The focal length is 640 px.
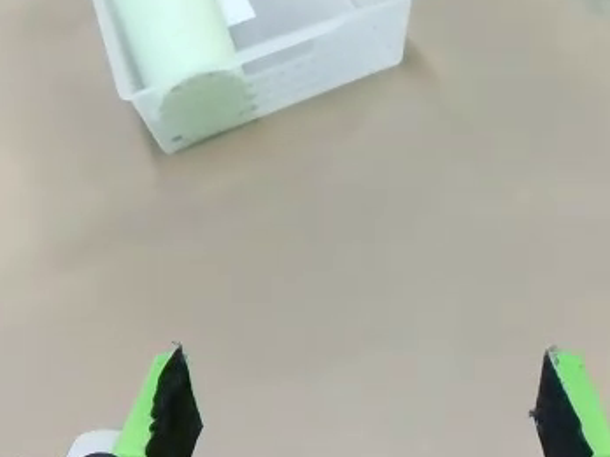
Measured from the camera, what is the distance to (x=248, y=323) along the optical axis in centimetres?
36.2

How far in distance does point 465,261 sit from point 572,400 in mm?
258

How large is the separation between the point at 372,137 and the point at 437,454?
218mm

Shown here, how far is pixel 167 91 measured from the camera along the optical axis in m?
0.392

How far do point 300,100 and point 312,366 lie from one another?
0.207m

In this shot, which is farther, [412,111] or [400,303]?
[412,111]

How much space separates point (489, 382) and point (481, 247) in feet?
0.280

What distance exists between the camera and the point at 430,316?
34.7 cm

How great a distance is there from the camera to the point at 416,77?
0.459 m

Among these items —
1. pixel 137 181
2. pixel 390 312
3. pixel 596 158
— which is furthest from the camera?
pixel 137 181

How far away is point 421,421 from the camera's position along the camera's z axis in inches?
12.32

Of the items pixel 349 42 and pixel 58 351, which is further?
pixel 349 42

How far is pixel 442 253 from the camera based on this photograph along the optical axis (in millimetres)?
369

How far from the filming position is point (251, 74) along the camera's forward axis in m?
0.407

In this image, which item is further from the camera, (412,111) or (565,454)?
(412,111)

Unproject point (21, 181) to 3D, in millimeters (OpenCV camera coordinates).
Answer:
(-218, -33, 458)

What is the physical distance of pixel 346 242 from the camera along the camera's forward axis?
15.11 inches

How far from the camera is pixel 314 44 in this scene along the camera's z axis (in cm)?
40.2

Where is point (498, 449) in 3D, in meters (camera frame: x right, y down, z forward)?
(0.094, 0.112, 0.297)

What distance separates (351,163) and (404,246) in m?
0.075

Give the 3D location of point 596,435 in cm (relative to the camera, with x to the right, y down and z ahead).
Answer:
(4.9, 3.6, 9.7)

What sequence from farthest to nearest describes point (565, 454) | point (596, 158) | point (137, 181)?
point (137, 181) → point (596, 158) → point (565, 454)

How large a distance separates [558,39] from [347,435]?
346 millimetres
